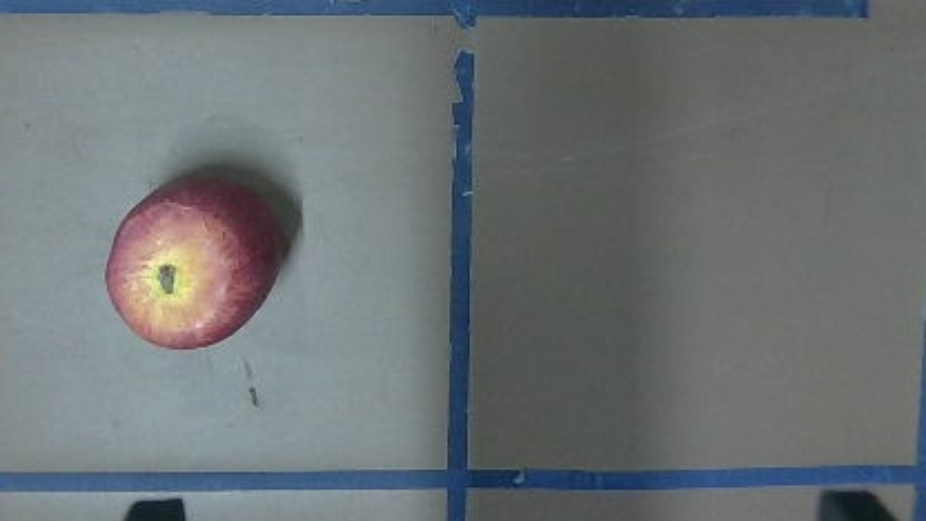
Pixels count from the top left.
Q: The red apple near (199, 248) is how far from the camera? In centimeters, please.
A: Approximately 44 centimeters.
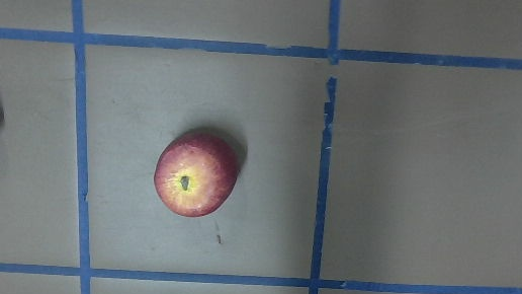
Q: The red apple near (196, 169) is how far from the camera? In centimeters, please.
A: Approximately 41 centimeters.
